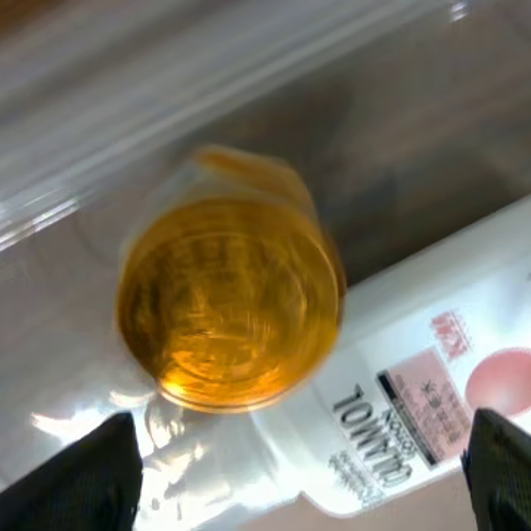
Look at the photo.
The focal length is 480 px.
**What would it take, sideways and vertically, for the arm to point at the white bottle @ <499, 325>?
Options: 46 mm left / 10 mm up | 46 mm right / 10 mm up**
46 mm right / 10 mm up

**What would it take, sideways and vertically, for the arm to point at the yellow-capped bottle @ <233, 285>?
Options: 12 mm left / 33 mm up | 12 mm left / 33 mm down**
12 mm left / 33 mm up

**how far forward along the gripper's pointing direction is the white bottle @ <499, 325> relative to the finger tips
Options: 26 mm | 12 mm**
26 mm

